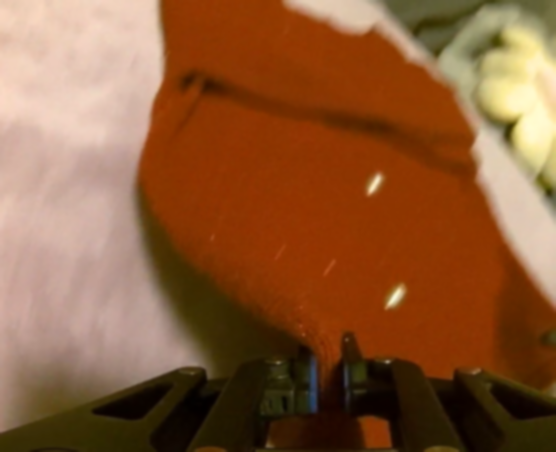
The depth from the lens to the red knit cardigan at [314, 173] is 0.335 metres.
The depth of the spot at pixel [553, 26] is 0.992 metres.
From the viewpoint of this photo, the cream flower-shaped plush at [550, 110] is 0.851 metres away.
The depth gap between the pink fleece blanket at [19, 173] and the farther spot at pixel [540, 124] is 0.611 metres.
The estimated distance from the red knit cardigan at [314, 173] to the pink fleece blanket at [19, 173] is 0.235 metres.
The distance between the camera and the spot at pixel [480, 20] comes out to 0.924 metres.
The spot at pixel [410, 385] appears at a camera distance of 0.084 metres.
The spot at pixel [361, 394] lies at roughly 0.097 metres from the camera.
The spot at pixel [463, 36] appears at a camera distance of 0.984 metres.
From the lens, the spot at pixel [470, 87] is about 0.937 metres away.
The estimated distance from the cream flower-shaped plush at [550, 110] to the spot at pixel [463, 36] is 0.343 metres.
